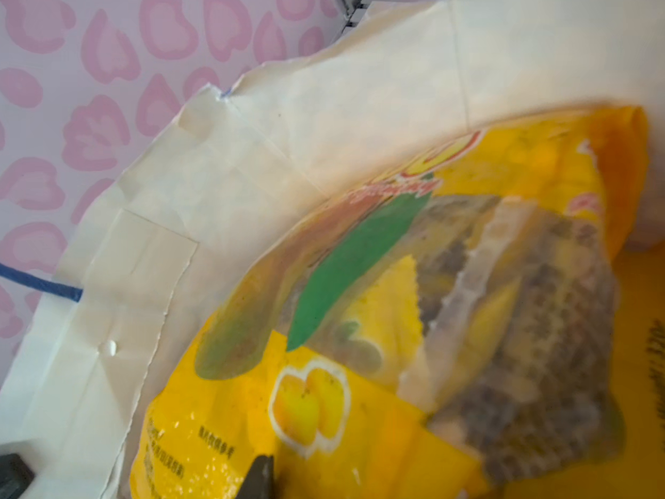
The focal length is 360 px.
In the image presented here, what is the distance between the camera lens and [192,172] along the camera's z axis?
15.2 cm

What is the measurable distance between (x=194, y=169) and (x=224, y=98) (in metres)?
0.03

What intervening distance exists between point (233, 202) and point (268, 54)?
17.65 inches

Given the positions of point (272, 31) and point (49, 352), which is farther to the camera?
point (272, 31)

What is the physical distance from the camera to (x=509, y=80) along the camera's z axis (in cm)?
11.3

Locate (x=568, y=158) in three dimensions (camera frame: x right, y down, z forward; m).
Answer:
(0.054, -0.019, 0.087)

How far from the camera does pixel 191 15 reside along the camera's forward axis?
446 millimetres

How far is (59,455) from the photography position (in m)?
0.14

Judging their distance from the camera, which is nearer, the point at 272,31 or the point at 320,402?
the point at 320,402

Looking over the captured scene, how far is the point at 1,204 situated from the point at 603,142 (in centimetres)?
52.2

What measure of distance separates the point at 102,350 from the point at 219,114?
0.355 ft

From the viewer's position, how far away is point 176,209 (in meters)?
0.16

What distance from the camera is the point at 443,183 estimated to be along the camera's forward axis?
104 mm

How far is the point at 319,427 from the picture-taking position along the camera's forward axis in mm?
75

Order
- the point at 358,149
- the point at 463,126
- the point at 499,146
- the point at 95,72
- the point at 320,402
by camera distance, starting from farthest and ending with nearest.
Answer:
the point at 95,72
the point at 358,149
the point at 463,126
the point at 499,146
the point at 320,402

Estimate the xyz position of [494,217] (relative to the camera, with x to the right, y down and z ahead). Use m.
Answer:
(0.037, -0.007, 0.086)

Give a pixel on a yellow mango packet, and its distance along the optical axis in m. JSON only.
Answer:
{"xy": [357, 421], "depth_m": 0.071}

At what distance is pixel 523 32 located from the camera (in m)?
0.10
